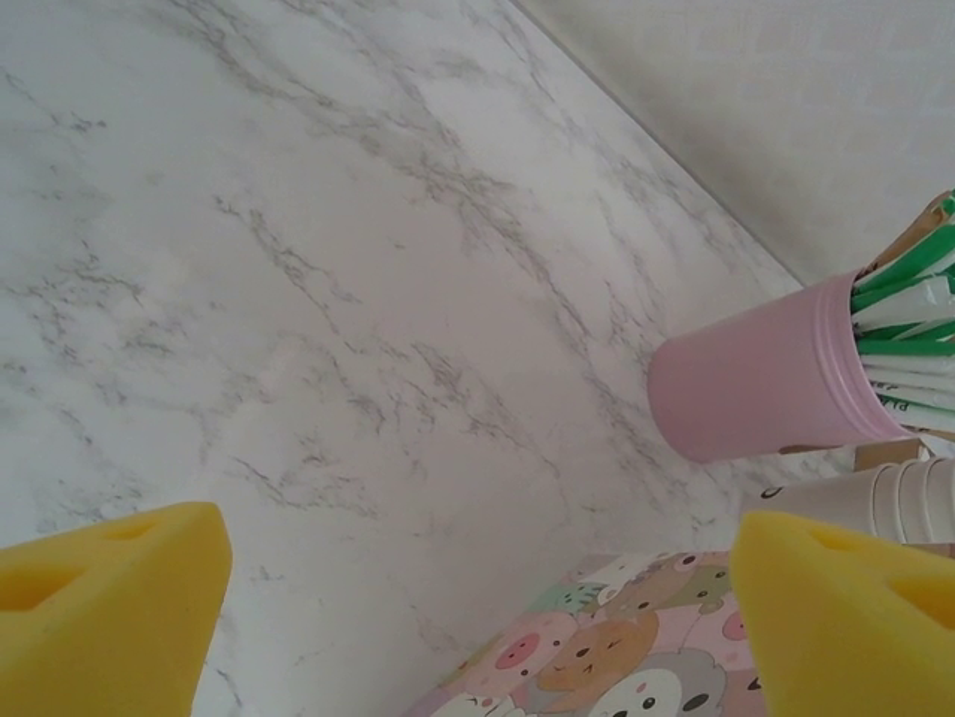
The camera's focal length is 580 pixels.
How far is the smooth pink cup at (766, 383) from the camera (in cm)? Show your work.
Physical size ≈ 9.5 cm
Edges: (743, 314), (788, 445)
Size in pixels = √((788 - 743)² + (445 - 314)²) = 139 px
Depth = focal length × physical size / size in pixels = 580 × 9.5 / 139 = 39.6 cm
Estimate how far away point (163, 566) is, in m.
0.078
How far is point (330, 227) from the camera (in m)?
0.355
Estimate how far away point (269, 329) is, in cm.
32.0
